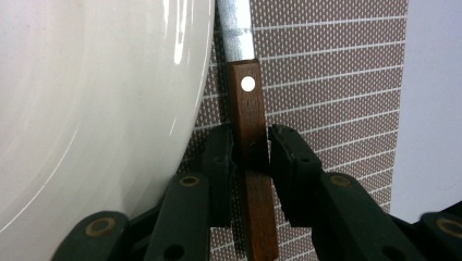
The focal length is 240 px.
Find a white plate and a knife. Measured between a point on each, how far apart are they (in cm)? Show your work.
White plate: at (105, 59), depth: about 5.9 cm
Knife: at (243, 64), depth: about 8.0 cm
Difference across the image: about 3.6 cm
Depth difference = 8.0 - 5.9 = 2.1 cm
Total distance = sqrt(difference across the image^2 + depth difference^2) = sqrt(3.6^2 + 2.1^2) = 4.2 cm
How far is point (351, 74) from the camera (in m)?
0.12
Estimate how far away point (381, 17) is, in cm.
12.2
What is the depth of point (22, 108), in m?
0.06
